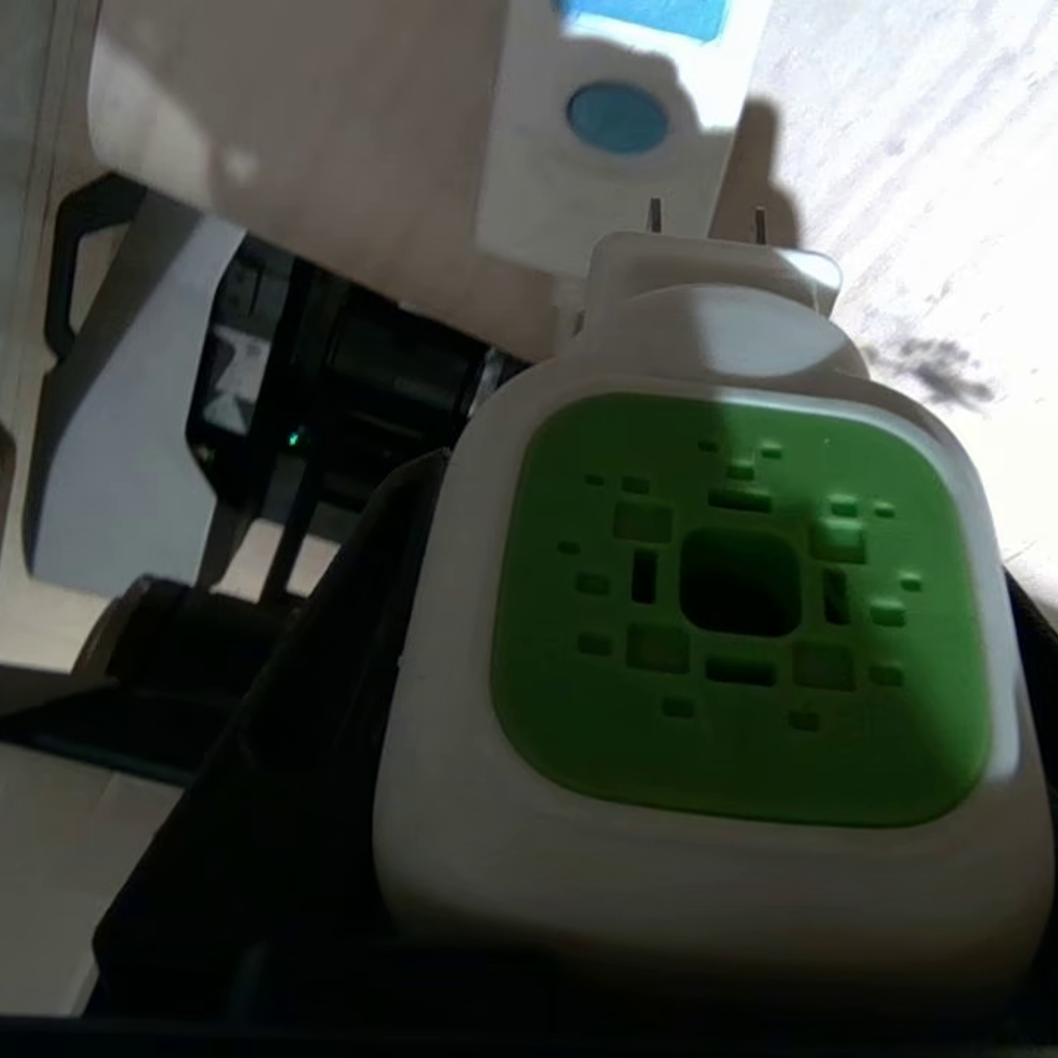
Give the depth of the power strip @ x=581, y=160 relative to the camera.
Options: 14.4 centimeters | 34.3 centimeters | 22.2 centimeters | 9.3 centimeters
22.2 centimeters
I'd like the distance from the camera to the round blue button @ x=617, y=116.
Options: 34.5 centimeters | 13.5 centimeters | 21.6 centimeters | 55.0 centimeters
21.6 centimeters
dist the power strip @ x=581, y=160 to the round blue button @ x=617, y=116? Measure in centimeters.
1.3 centimeters.
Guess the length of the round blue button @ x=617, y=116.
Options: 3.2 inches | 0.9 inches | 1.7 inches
0.9 inches
